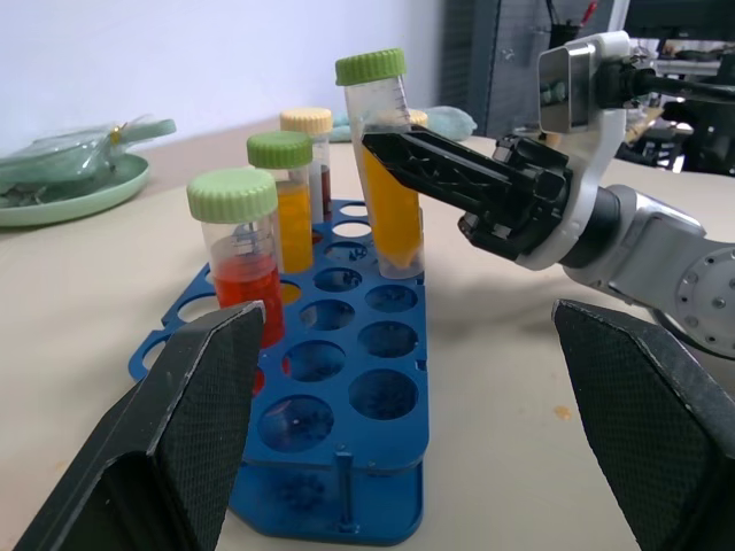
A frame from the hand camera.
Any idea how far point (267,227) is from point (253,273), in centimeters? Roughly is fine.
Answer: 2 centimeters
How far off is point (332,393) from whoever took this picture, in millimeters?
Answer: 179 millimeters
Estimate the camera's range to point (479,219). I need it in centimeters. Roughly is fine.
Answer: 24 centimeters
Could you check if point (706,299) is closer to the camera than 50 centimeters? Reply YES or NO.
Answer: YES
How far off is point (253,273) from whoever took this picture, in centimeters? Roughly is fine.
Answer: 19 centimeters
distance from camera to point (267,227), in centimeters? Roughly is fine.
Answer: 18 centimeters
